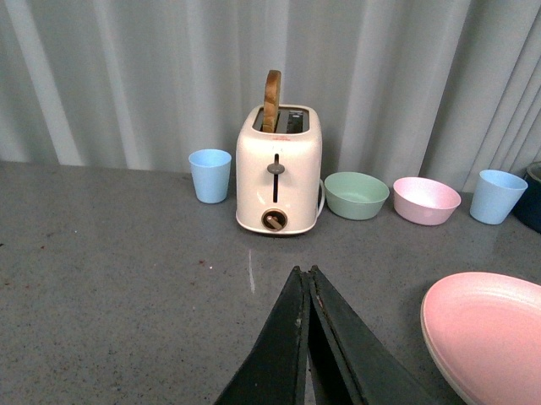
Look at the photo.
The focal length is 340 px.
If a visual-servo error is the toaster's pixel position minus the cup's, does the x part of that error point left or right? Left
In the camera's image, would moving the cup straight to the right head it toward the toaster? No
